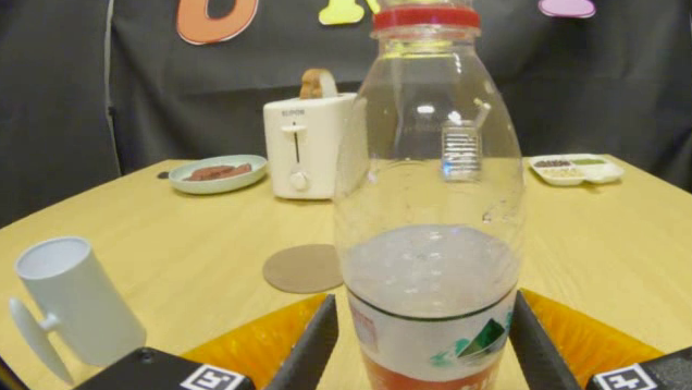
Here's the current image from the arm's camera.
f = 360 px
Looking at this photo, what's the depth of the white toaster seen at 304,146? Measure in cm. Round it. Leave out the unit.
51
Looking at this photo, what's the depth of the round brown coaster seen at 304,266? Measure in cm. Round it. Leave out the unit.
36
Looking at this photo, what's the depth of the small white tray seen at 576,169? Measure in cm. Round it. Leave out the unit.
51
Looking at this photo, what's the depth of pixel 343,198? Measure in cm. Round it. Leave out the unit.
12
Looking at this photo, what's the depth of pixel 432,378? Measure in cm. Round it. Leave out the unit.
12
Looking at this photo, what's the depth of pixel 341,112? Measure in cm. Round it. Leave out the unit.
52
